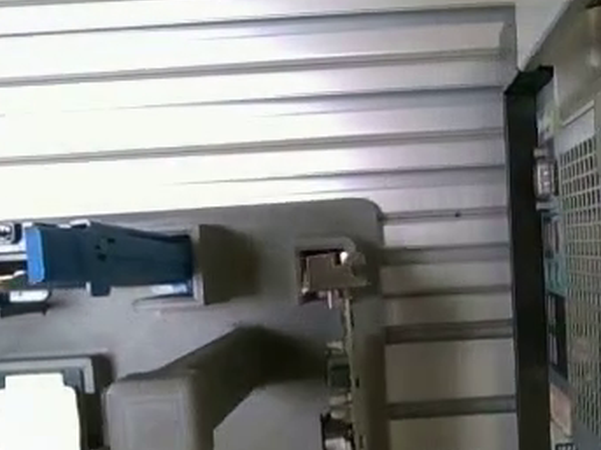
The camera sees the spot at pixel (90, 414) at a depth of 14.0 inches.
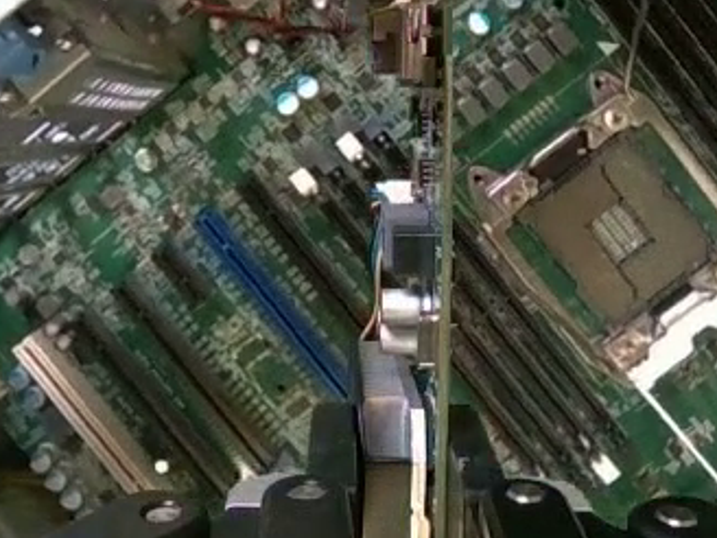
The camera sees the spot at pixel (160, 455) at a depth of 13.0 inches.
